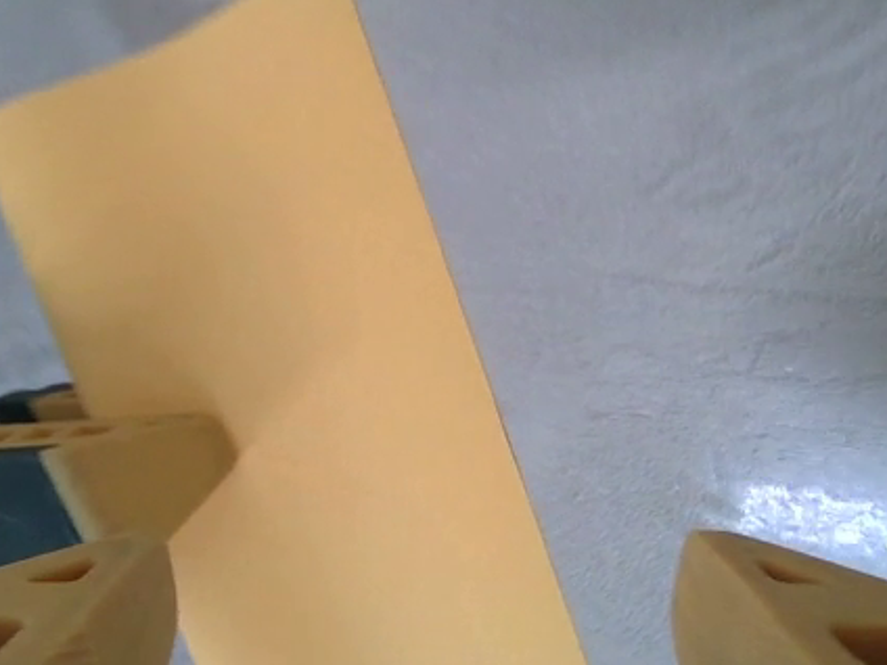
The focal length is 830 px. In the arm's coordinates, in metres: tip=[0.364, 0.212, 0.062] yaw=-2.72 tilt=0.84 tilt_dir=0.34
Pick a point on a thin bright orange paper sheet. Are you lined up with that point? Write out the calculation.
Thin bright orange paper sheet: pixel (212, 203)
Spot straight below the gripper: (681, 403)
Gap right in the picture ≈ -0.114 m
Gap up in the picture ≈ 0.008 m
Picture right, in the arm's axes = (cos(yaw), sin(yaw)) = (cos(-2.72), sin(-2.72)) = (-0.912, -0.409)
Picture up, in the arm's axes = (-sin(yaw), cos(yaw)) = (0.409, -0.912)
Move = gap right * picture right + gap up * picture up = -0.114 * (-0.912, -0.409) + 0.008 * (0.409, -0.912) = (0.107, 0.039) m
New position = tip + move = (0.364, 0.212) + (0.107, 0.039) = (0.471, 0.251) m
Length of the move = sqrt(0.107^2 + 0.039^2) = 0.114 m
Lined up (within 0.02 m)? 0.114 >= 0.02, so no
